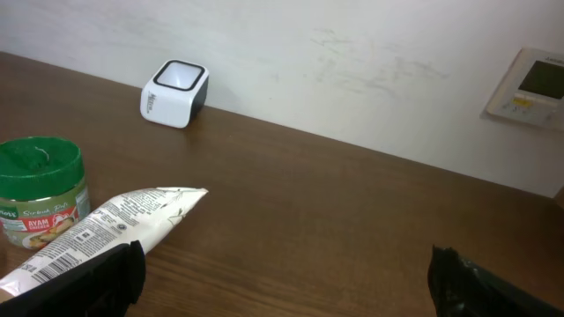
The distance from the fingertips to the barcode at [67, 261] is 0.20 metres.
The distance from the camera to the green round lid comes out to 0.23 metres.
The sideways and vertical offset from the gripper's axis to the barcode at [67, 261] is 0.16 metres to the left and 0.08 metres down.
